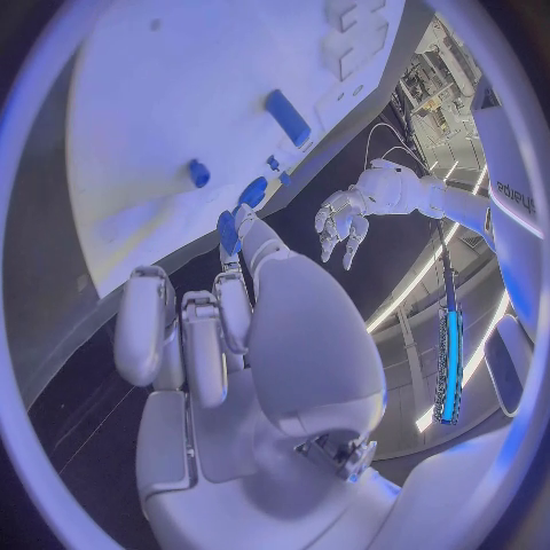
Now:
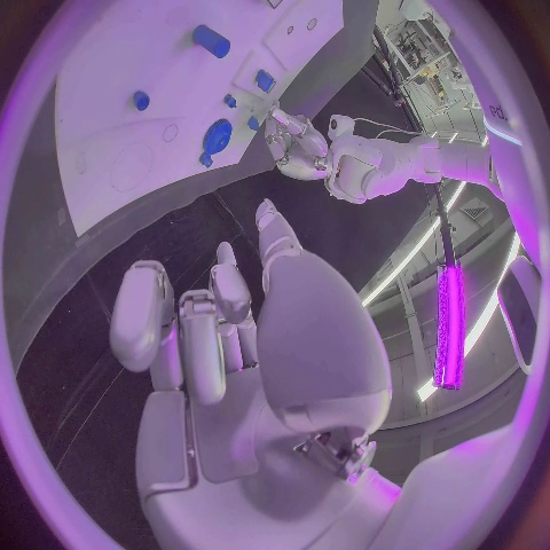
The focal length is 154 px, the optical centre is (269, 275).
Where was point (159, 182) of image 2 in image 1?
[191, 237]
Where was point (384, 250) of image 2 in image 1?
[387, 286]
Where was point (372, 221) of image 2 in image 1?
[377, 258]
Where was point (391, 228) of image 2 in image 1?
[394, 264]
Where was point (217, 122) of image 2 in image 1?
[255, 180]
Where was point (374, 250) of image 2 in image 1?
[377, 286]
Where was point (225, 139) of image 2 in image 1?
[260, 197]
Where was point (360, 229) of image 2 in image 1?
[365, 266]
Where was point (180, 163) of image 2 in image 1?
[214, 218]
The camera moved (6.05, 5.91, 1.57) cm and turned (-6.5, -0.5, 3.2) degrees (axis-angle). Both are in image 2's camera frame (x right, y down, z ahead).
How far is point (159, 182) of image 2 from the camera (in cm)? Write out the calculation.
Match in image 1: (191, 237)
Lens distortion: too large to triangulate
Estimated depth ≈ 20.3 cm
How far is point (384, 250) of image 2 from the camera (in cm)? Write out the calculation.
Match in image 1: (387, 286)
Lens distortion: too large to triangulate
Estimated depth ≈ 106.6 cm
